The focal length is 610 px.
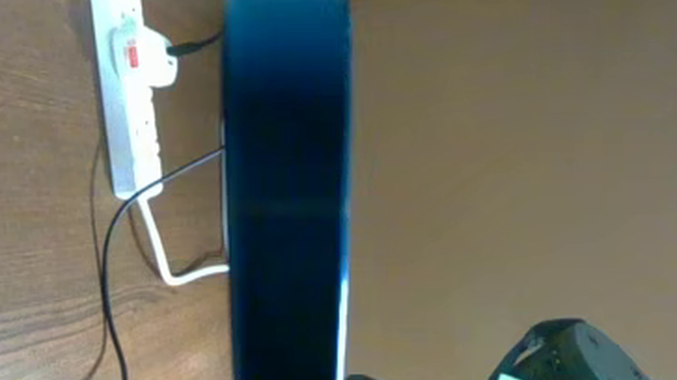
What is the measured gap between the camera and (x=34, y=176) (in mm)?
435

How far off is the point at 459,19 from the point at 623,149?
0.31 metres

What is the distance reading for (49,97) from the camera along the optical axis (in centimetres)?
46.7

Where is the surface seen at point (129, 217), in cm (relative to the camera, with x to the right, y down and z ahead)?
(-20.0, 2.6, 56.6)

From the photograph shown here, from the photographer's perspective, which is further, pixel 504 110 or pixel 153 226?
pixel 504 110

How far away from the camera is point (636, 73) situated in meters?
0.91

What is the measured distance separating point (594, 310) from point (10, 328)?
79.7 cm

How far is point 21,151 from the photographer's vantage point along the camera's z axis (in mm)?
425

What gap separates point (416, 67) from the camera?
3.190 feet

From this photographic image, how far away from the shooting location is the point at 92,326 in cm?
48.2

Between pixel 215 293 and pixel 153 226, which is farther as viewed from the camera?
pixel 215 293

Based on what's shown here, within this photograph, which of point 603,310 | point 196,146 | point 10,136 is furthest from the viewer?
point 603,310

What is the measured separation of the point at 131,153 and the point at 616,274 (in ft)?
2.34

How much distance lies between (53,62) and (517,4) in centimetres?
70.6

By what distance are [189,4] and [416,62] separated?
1.194 ft

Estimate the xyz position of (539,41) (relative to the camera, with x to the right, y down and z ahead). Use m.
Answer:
(0.297, -0.218, 0.941)

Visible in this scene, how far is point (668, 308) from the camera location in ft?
2.93

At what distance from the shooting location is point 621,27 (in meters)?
0.92

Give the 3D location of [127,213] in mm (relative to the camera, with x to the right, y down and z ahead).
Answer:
(-201, 22, 563)

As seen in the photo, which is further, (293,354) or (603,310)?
(603,310)

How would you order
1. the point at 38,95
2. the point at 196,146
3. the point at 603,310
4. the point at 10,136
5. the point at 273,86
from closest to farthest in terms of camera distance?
the point at 273,86, the point at 10,136, the point at 38,95, the point at 196,146, the point at 603,310

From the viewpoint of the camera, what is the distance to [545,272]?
36.41 inches

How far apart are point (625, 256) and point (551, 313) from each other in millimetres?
134
